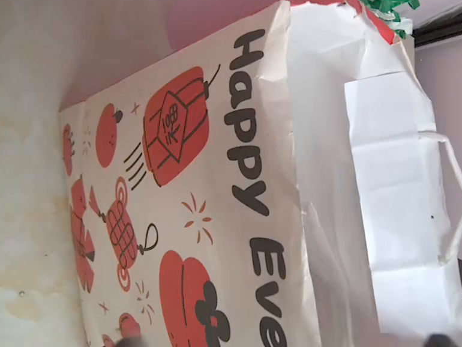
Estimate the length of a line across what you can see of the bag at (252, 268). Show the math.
Physical span ≈ 25.6 cm
Edges: (82, 297), (447, 237)
Span in pixels = √((447 - 82)² + (297 - 237)²) = 370 px
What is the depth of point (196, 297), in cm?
18.2
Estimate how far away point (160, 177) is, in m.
0.198
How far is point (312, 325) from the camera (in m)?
0.137
